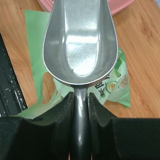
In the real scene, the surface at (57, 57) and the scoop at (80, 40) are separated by 1.5 inches, point to point.
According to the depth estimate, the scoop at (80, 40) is 6.5 inches from the camera.
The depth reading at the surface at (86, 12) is 6.6 inches.
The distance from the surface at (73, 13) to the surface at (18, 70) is 11.8 inches.
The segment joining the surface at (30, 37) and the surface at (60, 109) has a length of 6.9 inches.
